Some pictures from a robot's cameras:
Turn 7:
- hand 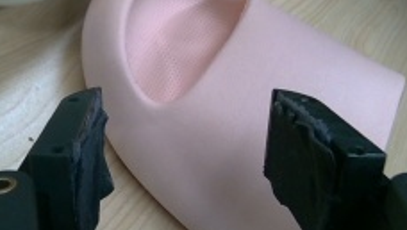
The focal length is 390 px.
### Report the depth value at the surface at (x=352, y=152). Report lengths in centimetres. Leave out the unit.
7.9

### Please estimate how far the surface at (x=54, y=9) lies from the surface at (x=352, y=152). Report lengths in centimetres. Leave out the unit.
16.2

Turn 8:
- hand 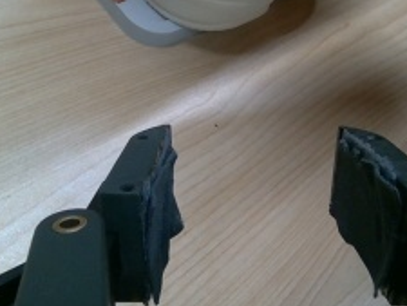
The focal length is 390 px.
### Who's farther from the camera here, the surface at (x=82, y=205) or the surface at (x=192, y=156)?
surface at (x=192, y=156)

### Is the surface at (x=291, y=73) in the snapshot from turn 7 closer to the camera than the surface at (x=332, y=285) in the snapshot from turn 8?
yes

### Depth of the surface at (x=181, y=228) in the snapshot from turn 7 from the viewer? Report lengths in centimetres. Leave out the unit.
18.1

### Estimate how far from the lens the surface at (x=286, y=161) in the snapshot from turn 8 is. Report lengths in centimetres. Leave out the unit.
23.6

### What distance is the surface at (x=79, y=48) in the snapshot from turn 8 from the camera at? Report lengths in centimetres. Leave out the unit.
22.0

